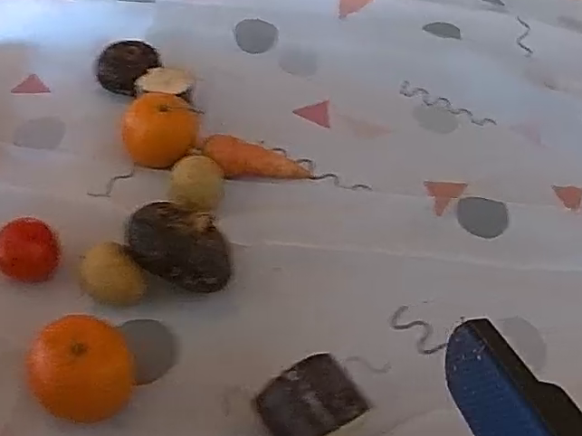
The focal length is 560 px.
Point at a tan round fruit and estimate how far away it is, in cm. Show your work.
Location: (109, 274)
Opposite edges: (89, 250), (132, 304)
Size in pixels = √((132 - 89)² + (304 - 250)²) = 69 px
Physical size ≈ 3.0 cm
Depth = focal length × physical size / size in pixels = 560 × 3.0 / 69 = 24.3 cm
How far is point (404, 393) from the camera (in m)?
0.203
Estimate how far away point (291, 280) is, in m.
0.249
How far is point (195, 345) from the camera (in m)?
0.222
